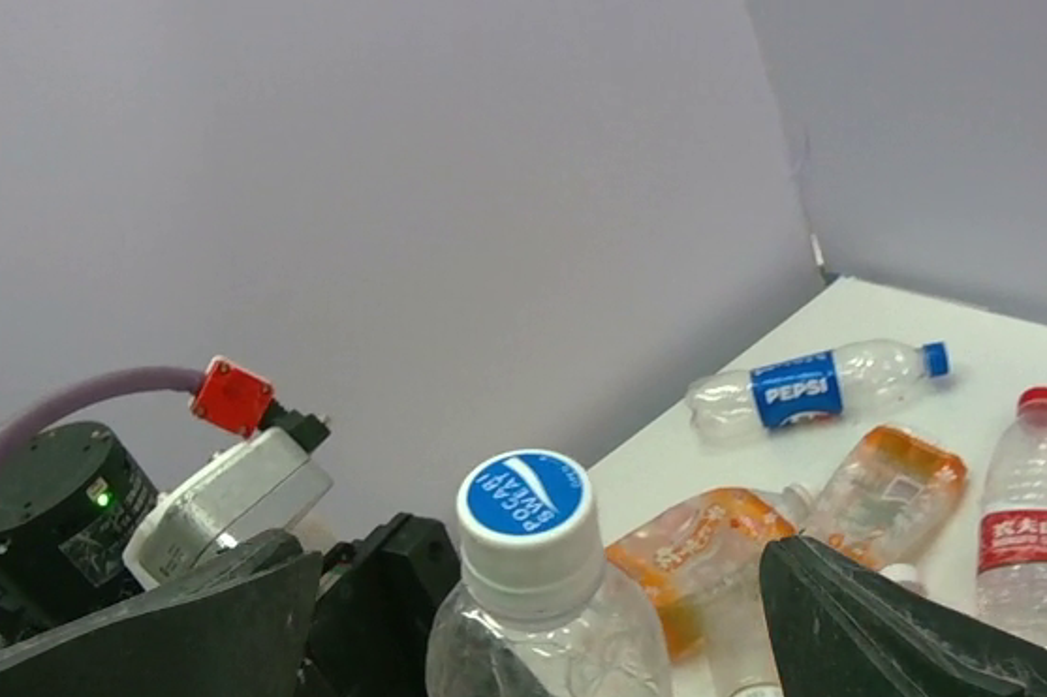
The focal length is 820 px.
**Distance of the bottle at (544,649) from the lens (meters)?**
I'd say 0.185 m.

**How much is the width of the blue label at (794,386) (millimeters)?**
Looks like 73 mm.

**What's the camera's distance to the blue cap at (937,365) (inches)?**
28.1 in or so.

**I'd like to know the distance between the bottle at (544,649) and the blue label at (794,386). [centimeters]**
I get 60.8 cm.

